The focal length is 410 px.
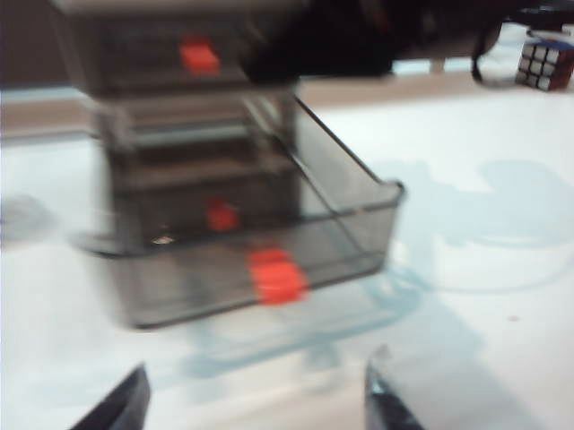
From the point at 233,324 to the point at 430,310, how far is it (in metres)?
0.125

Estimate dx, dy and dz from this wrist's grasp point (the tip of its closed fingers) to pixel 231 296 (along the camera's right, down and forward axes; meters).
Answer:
(-0.018, -0.002, 0.083)

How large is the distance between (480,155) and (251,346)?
0.347 meters

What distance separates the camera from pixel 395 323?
252 millimetres

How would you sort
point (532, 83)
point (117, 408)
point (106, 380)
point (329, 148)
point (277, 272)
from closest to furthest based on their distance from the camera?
point (117, 408) < point (277, 272) < point (106, 380) < point (329, 148) < point (532, 83)

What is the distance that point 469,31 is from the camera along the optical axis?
0.580 ft

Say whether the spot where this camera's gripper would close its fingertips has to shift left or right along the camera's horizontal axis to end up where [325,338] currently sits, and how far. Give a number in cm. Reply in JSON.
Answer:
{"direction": "right", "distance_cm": 2.7}

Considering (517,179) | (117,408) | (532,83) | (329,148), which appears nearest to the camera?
(117,408)

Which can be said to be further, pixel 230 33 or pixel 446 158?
pixel 446 158

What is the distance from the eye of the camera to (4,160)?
0.425 m

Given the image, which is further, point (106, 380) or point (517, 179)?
point (517, 179)

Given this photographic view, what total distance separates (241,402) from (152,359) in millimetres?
58

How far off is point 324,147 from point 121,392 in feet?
0.704

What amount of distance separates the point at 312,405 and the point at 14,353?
0.170m

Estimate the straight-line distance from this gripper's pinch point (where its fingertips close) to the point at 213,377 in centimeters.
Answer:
13.8

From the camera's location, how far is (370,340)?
0.789 feet

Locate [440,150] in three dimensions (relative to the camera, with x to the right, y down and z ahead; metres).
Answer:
(0.166, -0.074, 0.463)

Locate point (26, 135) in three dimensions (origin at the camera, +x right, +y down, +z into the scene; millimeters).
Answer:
(-314, -94, 479)

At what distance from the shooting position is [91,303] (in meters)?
0.263

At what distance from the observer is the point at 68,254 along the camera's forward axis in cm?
30.2

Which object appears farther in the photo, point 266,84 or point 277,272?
point 266,84

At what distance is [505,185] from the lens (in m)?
0.397

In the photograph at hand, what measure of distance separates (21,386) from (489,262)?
30.5 centimetres

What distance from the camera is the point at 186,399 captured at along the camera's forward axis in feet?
0.686

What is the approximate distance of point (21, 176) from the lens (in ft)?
1.305

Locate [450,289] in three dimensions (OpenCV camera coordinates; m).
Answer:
(0.106, 0.050, 0.277)

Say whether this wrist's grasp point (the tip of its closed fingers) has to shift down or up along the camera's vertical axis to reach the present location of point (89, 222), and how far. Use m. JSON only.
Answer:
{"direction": "up", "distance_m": 0.033}
